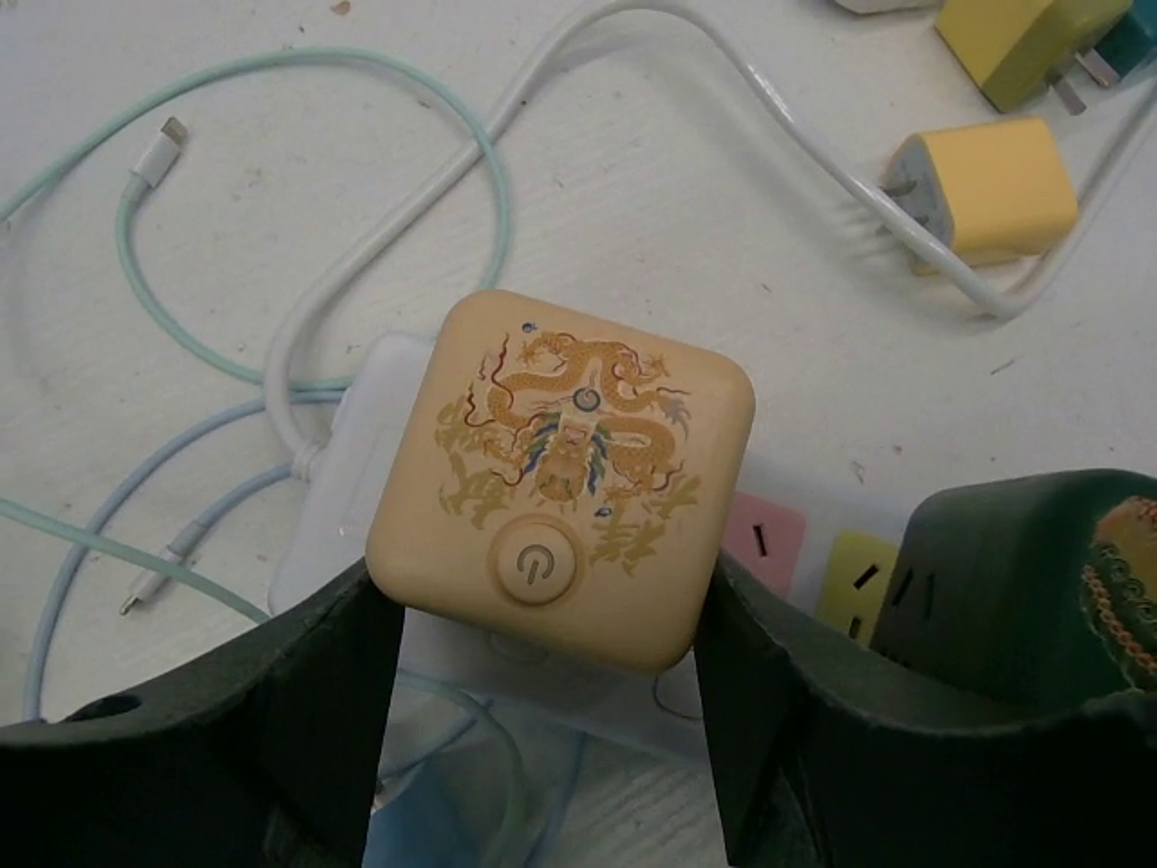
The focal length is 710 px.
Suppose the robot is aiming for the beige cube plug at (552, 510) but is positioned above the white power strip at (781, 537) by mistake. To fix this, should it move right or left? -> left
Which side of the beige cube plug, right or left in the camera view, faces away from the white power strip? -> left
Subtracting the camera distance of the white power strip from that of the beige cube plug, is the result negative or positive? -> negative
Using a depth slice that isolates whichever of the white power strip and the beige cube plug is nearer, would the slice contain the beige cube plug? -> yes
